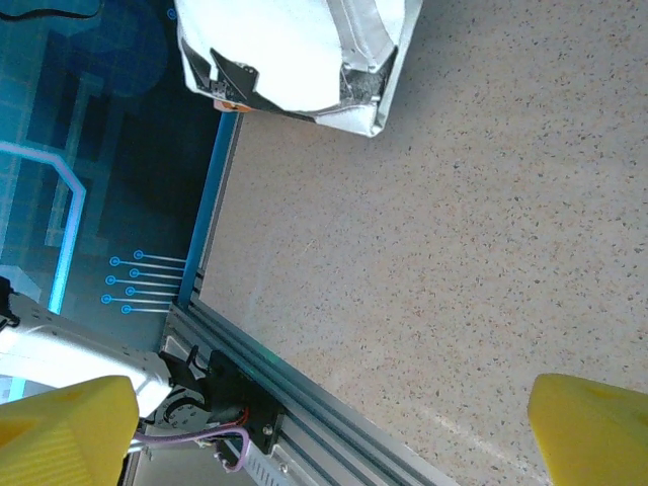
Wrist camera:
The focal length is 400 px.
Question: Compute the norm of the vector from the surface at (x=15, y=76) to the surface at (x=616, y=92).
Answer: 0.766 metres.

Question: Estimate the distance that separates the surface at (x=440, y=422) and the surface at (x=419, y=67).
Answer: 0.377 metres.

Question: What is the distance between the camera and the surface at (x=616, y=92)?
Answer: 0.304 metres.

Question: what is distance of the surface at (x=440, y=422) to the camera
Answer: 0.366 metres.

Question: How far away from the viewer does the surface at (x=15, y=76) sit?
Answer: 0.595 metres.

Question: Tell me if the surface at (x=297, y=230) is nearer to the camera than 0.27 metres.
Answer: Nope.

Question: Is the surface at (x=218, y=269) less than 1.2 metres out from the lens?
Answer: Yep.

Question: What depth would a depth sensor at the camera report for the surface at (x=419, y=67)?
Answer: 0.448 metres.

